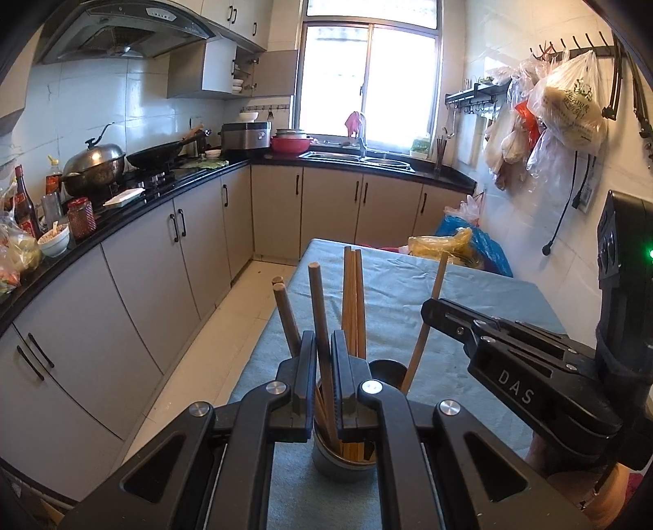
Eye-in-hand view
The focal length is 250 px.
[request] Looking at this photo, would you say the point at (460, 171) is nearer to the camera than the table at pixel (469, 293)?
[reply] nope
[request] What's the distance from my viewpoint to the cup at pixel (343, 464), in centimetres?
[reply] I'd estimate 15.0 cm.
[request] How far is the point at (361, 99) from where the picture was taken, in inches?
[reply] Close to 64.8 in.
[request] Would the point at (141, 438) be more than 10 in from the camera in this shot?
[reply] yep
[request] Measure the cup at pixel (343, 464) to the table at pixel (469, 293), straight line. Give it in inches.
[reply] Around 19.5 in.
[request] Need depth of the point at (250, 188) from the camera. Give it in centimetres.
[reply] Around 155.5 cm.
